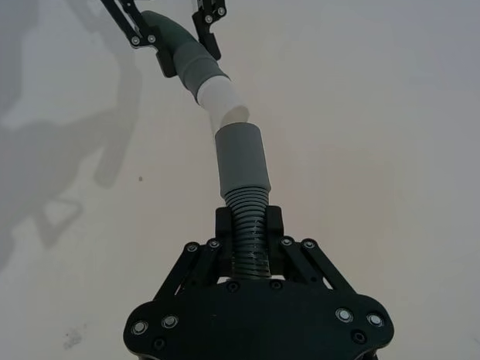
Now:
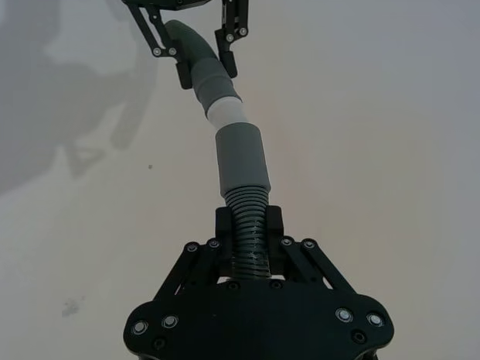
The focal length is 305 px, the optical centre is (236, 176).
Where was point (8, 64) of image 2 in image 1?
out of view
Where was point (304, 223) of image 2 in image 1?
[306, 220]
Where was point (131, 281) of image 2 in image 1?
[135, 303]
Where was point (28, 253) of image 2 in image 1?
[22, 282]
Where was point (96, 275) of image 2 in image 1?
[97, 299]
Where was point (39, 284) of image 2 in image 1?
[36, 315]
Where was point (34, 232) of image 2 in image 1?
[26, 259]
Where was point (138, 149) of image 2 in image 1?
[129, 163]
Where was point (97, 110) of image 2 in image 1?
[82, 126]
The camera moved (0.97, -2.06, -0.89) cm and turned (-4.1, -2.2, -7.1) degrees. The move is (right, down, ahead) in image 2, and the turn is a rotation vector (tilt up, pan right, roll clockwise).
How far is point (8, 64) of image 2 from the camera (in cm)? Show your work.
Same point in image 1: out of view, so can't triangulate
Depth by eye ≈ 25.1 cm
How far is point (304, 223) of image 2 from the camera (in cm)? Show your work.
Same point in image 1: (306, 220)
Lens distortion: small
With the camera's turn undone = (306, 220) rotated by (4.1, 2.2, 7.1) degrees = (313, 207)
Parallax in y = 207 - 223 = -16 px
Pixels from centre = 207 - 176 = 31 px
Depth = (focal length · move down - pixels from centre · move ahead) / parallax = (305 · (-2.06) - 31 · (-0.89)) / (-16) = (-628.3 - (-27.59)) / (-16) = -600.71 / (-16) = 37.5 cm
